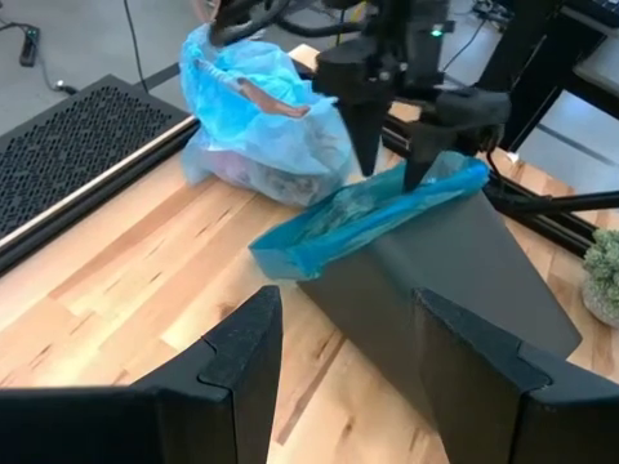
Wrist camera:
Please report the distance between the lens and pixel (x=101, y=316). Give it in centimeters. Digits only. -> 46.4
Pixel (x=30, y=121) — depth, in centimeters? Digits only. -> 87.4
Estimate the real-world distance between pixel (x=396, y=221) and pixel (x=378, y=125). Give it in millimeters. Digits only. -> 92
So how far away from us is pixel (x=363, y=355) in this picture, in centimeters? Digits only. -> 50.6
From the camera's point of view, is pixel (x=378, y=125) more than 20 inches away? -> No
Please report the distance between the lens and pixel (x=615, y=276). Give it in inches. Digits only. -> 21.7
